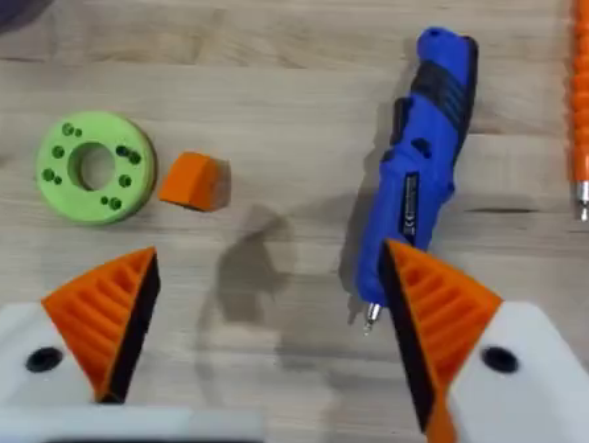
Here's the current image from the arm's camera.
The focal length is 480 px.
The breadth of the green disc at [83, 131] is about 3.6 in.
Measured point to point, the blue screwdriver at [432, 113] and the green disc at [83, 131] are 10.2 in apart.
The distance from the camera to the green disc at [83, 131] comes out to 14.7 in.
